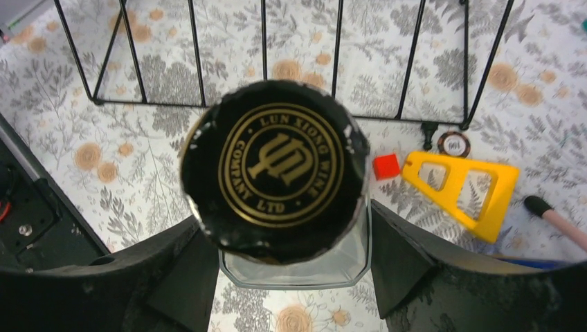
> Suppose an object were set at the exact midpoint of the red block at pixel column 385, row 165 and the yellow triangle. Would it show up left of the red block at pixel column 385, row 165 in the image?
No.
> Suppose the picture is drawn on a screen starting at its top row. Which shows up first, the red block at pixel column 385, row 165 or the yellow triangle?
The red block.
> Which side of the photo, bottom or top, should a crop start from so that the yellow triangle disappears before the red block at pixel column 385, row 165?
Bottom.
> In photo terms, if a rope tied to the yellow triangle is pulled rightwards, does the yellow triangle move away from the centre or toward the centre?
Away from the centre.
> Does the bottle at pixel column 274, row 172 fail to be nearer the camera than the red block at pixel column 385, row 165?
No.
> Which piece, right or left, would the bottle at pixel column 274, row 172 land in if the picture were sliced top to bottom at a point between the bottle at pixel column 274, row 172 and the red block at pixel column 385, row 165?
Left.
